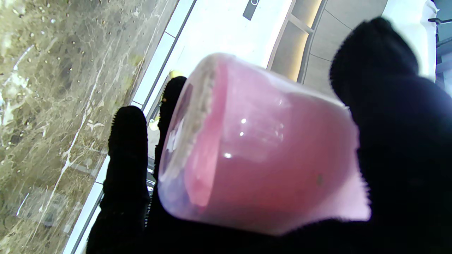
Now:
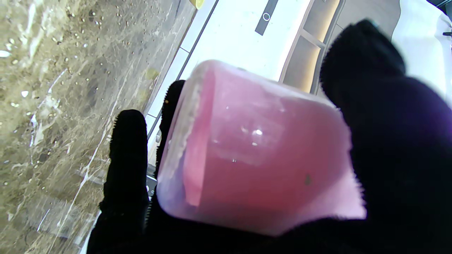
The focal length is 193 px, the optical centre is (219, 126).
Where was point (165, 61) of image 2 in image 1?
[149, 45]
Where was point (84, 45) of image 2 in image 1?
[52, 20]
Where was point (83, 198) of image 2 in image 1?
[66, 184]
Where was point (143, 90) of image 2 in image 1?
[125, 75]
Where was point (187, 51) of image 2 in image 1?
[172, 36]
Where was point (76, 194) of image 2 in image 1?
[57, 180]
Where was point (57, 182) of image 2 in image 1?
[35, 166]
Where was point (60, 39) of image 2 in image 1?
[22, 12]
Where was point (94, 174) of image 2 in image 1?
[76, 160]
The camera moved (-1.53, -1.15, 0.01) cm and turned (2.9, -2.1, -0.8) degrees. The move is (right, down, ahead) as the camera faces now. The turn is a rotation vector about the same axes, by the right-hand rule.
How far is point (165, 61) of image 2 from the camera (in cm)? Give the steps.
In image 1: (149, 45)
Lens distortion: small
Corrected for the turn = (149, 45) rotated by (-2.9, 2.1, 0.8) degrees = (159, 56)
Shift in x = 159 − 165 = -6 px, too small to triangulate
Estimated depth ≈ 46.3 cm
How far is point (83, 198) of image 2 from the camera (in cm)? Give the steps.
In image 1: (66, 184)
Lens distortion: small
Corrected for the turn = (66, 184) rotated by (-2.9, 2.1, 0.8) degrees = (74, 191)
Shift in x = 74 − 83 = -9 px, too small to triangulate
Estimated depth ≈ 32.7 cm
